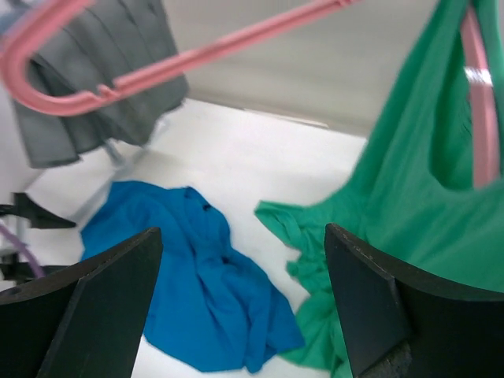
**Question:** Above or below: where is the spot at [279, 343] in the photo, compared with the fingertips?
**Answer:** below

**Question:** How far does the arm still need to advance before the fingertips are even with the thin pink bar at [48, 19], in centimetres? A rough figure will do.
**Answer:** 15

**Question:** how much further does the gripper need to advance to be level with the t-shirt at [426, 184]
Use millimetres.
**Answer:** 116

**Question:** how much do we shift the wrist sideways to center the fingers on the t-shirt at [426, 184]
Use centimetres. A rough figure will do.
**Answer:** right: 17

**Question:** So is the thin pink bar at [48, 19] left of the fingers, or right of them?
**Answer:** left

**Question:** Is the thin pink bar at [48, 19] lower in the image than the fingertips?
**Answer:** no

